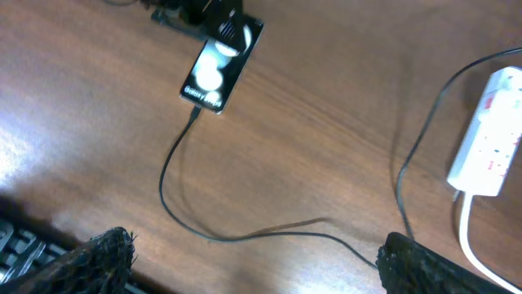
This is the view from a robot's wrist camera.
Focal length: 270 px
> To slide the charger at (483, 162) to the horizontal centre of the photo, which way should it move, left or right?
Left.
> To pass between the charger and the phone without going around either, which side of the phone should the fingers skim past, left or right?
Right.
